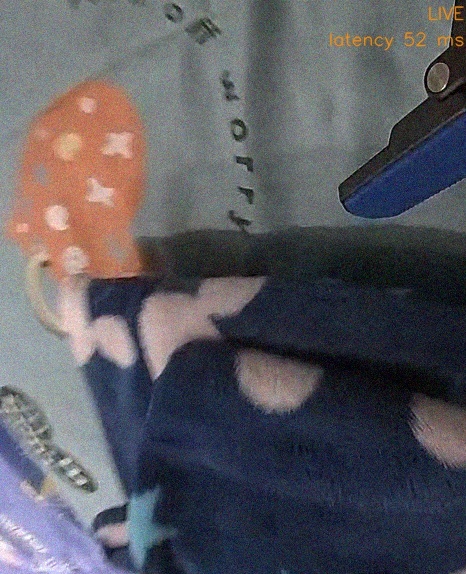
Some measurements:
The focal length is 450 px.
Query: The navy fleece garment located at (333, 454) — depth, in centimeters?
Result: 13.0 centimeters
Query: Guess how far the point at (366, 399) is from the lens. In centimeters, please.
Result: 12.7 centimeters
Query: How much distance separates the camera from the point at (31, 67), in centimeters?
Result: 21.6 centimeters
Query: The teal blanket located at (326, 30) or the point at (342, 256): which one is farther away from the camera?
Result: The point at (342, 256)
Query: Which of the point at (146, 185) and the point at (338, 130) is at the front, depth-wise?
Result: The point at (338, 130)
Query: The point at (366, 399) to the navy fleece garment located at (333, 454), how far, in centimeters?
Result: 2.1 centimeters
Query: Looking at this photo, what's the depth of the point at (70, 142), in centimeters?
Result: 21.7 centimeters
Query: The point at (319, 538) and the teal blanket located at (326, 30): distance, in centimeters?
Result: 18.6 centimeters
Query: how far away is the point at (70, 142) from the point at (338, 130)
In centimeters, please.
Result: 13.7 centimeters
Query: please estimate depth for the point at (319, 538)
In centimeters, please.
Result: 14.3 centimeters
